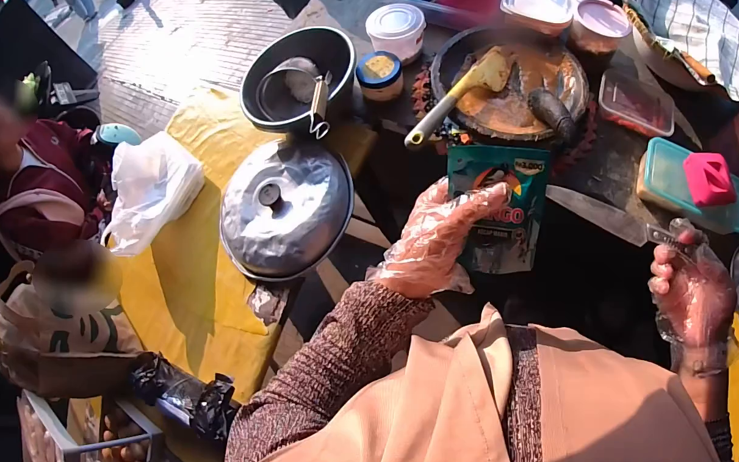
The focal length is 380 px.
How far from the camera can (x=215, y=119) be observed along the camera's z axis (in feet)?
2.797

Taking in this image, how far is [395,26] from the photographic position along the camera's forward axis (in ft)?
2.213

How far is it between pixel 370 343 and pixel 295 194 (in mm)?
415

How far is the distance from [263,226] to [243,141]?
258mm

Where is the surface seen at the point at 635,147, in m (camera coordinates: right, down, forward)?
(0.521, -0.188, 0.608)

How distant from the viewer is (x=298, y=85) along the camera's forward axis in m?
0.757

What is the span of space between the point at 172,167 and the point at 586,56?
91.3 cm

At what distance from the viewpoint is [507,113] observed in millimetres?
635

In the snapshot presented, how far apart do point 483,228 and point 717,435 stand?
1.126 ft

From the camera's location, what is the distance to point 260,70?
0.741 metres

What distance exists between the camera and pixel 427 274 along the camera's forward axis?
321 millimetres

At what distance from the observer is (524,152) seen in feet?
1.001

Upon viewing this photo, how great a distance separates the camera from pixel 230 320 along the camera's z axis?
2.256 ft

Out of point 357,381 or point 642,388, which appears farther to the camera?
point 357,381

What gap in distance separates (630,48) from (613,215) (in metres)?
0.644

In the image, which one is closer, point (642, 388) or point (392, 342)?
point (642, 388)

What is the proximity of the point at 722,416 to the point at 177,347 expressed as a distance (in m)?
0.922

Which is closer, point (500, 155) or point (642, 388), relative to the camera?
point (642, 388)

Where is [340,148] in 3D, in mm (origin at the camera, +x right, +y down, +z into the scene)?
(-60, -159, 721)

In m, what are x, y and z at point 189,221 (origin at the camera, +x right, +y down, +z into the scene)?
(-0.425, -0.032, 0.806)

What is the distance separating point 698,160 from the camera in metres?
0.474
